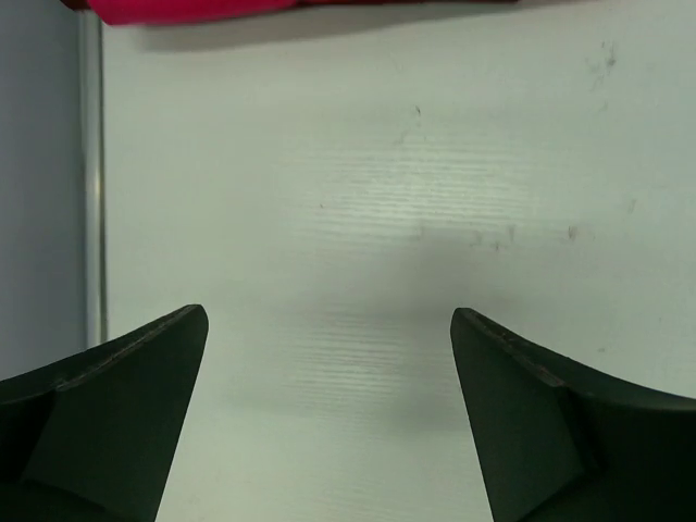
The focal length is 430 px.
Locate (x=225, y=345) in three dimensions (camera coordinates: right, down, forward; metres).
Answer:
(-0.075, 0.049, 0.269)

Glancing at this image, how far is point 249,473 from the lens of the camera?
271 millimetres

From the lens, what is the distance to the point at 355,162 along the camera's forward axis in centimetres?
24.4

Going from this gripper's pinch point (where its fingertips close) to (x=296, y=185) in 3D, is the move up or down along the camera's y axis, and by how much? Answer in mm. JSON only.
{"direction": "up", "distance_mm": 66}

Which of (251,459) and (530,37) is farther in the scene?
(251,459)

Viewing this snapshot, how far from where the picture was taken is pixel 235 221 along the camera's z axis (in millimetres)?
261

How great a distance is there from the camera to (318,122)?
0.809ft

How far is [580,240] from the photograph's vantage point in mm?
222

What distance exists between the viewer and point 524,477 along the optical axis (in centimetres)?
9.2

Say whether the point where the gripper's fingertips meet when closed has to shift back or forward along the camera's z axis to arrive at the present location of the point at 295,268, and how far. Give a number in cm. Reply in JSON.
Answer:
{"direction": "forward", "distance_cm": 10.6}

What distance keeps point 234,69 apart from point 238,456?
0.241 meters

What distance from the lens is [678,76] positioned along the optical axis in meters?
0.208

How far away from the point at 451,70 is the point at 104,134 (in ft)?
0.732

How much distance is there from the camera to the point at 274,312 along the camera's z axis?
0.260 meters

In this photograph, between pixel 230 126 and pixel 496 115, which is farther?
pixel 230 126

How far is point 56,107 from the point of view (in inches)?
11.63

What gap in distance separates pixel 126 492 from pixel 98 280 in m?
0.228

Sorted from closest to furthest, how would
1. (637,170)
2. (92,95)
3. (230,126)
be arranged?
(637,170)
(230,126)
(92,95)

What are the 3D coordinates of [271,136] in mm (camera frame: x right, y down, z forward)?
(-43, -78, 253)

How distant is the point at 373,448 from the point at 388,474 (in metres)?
0.018

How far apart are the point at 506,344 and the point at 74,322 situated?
30.1 centimetres

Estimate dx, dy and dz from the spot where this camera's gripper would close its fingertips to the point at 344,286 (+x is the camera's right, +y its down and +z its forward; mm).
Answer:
(6, -6, 101)

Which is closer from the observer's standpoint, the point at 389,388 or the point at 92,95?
the point at 389,388

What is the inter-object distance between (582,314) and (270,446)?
19.8cm

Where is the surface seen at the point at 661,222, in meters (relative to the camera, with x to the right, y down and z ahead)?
(0.162, -0.023, 0.213)

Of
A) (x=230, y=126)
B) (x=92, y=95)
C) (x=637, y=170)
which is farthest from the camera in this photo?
(x=92, y=95)

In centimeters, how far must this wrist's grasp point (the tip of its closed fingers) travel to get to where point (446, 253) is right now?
11.0
